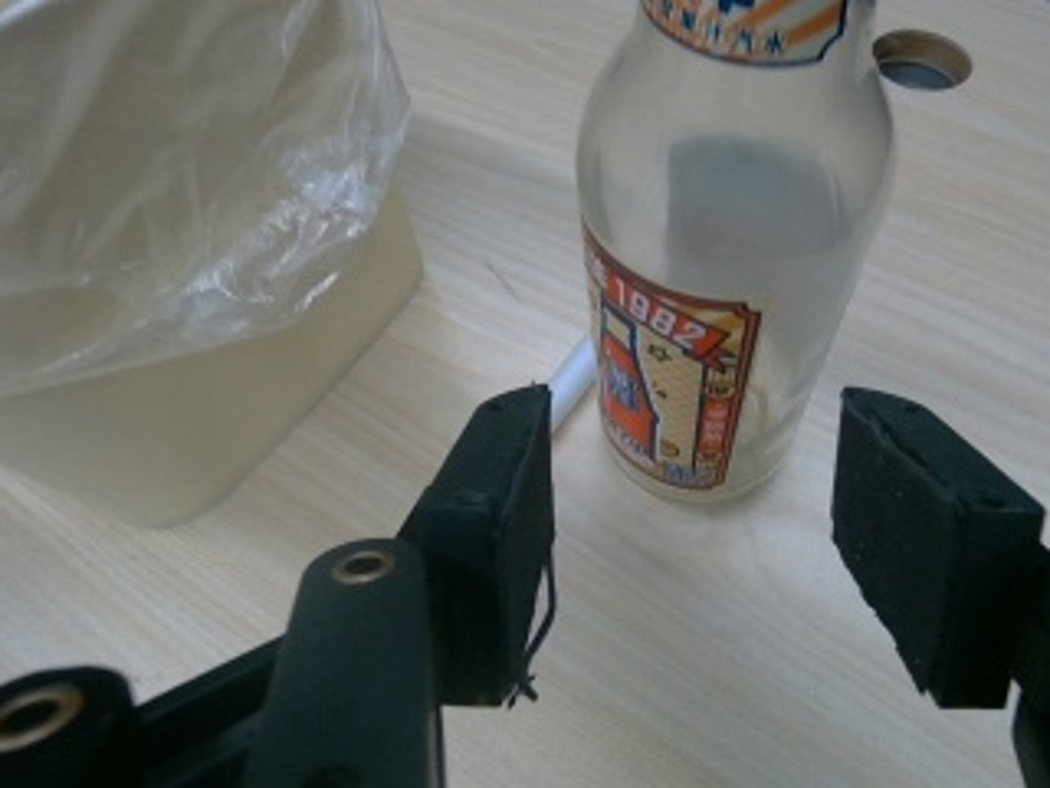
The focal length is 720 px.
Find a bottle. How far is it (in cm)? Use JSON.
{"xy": [736, 129], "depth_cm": 11.7}
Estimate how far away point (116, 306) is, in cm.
16.2
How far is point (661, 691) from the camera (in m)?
0.199
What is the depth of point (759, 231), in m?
0.126
